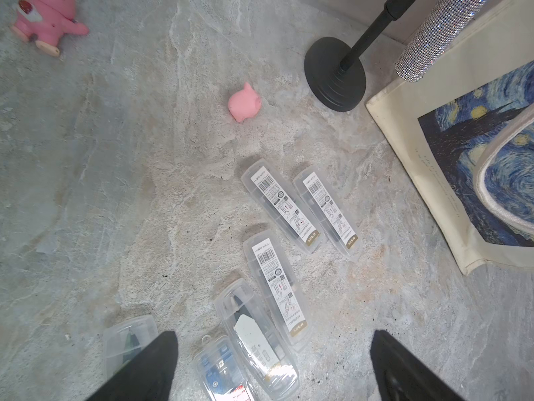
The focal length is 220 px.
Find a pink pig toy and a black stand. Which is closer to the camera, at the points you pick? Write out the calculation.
Pink pig toy: pixel (244, 103), depth ≈ 27.5 cm
Black stand: pixel (333, 69), depth ≈ 34.9 cm
Depths: 27.5 < 34.9
Closer to the camera: pink pig toy
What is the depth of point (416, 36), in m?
0.26
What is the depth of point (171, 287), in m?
0.23
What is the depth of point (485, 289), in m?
0.44
